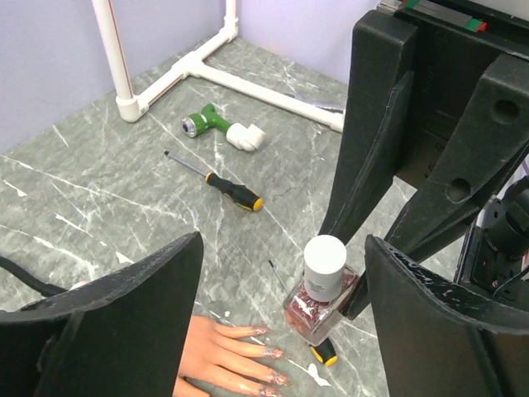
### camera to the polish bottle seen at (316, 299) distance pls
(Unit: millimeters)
Estimated at 150 mm.

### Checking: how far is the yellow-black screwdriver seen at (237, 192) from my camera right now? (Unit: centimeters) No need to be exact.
Its depth is about 55 cm.

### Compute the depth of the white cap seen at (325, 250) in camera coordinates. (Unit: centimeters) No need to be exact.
13 cm or so.

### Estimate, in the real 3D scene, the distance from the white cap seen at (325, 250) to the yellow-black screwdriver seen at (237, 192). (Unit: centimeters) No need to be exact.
About 43 cm.

